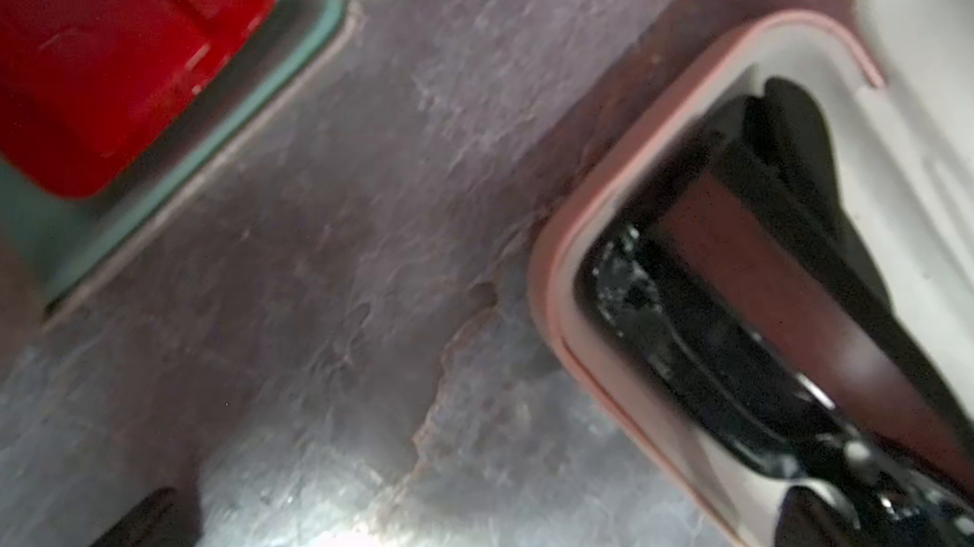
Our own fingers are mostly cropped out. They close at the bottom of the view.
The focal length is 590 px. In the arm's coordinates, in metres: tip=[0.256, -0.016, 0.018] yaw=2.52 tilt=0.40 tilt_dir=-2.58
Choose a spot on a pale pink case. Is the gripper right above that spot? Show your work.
Pale pink case: pixel (551, 277)
Going straight down, the gripper lands at: (469, 480)
Offset right in the picture ≈ 0.011 m
Offset up in the picture ≈ 0.038 m
Picture right, in the arm's axes = (cos(yaw), sin(yaw)) = (cos(2.52), sin(2.52)) = (-0.813, 0.582)
Picture up, in the arm's axes = (-sin(yaw), cos(yaw)) = (-0.582, -0.813)
Move = offset right × picture right + offset up × picture up = 0.011 × (-0.813, 0.582) + 0.038 × (-0.582, -0.813) = (-0.031, -0.024) m
Target = tip + move = (0.256, -0.016) + (-0.031, -0.024) = (0.225, -0.040) m
Distance to move = √((-0.031)² + (-0.024)²) = 0.039 m
Lined up (within 0.02 m)? 0.039 ≥ 0.02, so no
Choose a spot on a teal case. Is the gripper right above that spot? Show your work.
Teal case: pixel (25, 204)
Going straight down, the gripper lands at: (469, 480)
Offset right in the picture ≈ -0.065 m
Offset up in the picture ≈ 0.049 m
Picture right, in the arm's axes = (cos(yaw), sin(yaw)) = (cos(2.52), sin(2.52)) = (-0.813, 0.582)
Picture up, in the arm's axes = (-sin(yaw), cos(yaw)) = (-0.582, -0.813)
Move = offset right × picture right + offset up × picture up = -0.065 × (-0.813, 0.582) + 0.049 × (-0.582, -0.813) = (0.024, -0.078) m
Target = tip + move = (0.256, -0.016) + (0.024, -0.078) = (0.280, -0.094) m
Distance to move = √(0.024² + (-0.078)²) = 0.082 m
Lined up (within 0.02 m)? 0.082 ≥ 0.02, so no
